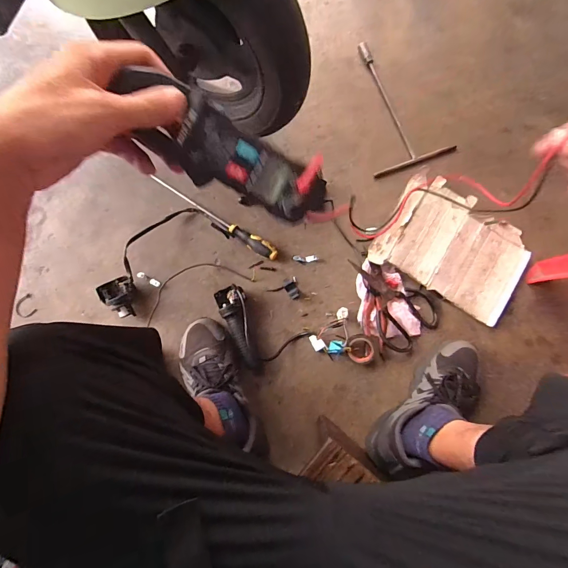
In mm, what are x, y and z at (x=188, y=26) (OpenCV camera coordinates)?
(-146, -396, 531)

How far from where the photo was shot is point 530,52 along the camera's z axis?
0.844 meters

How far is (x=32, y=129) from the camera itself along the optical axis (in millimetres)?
203

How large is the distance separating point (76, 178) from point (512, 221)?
1005mm

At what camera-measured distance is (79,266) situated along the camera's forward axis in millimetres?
738

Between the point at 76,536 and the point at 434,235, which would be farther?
the point at 434,235

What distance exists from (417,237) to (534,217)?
10.58 inches

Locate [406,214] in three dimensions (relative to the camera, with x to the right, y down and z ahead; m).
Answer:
(0.255, -0.144, 0.720)

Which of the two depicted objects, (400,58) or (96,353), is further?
(400,58)

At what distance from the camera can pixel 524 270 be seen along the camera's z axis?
726mm

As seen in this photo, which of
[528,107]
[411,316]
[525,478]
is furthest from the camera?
[528,107]

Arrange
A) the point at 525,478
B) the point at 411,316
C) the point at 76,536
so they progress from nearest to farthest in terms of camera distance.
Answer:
the point at 76,536, the point at 525,478, the point at 411,316

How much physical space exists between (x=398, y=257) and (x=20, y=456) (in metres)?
0.655

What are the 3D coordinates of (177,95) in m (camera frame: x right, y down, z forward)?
(-0.075, -0.132, 0.243)

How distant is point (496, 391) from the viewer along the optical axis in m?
0.717

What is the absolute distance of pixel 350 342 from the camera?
0.690 m

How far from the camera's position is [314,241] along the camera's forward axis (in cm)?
74.3

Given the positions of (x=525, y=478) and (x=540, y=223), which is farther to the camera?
(x=540, y=223)

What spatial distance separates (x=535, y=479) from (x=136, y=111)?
449mm

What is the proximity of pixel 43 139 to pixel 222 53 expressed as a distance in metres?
0.458

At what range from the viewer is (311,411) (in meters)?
0.699

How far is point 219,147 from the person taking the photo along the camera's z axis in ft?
0.858

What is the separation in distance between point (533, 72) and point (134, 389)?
3.806 ft
